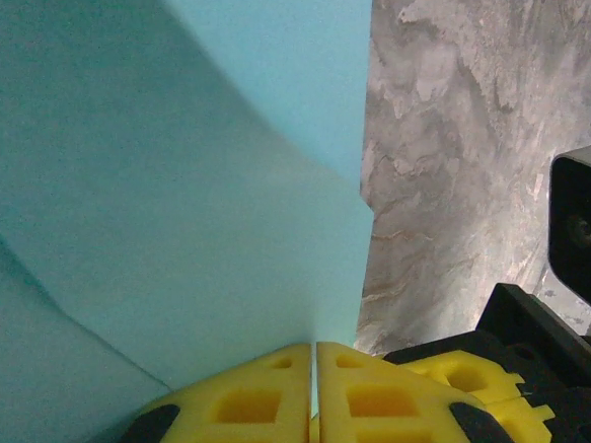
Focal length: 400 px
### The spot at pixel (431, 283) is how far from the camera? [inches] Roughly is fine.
6in

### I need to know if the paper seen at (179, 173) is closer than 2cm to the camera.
no

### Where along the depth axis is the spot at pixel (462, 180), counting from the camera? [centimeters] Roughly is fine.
15cm

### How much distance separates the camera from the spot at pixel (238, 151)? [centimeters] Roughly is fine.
6cm

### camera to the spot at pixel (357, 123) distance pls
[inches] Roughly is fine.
3in

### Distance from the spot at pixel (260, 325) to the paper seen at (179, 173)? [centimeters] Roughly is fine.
4cm

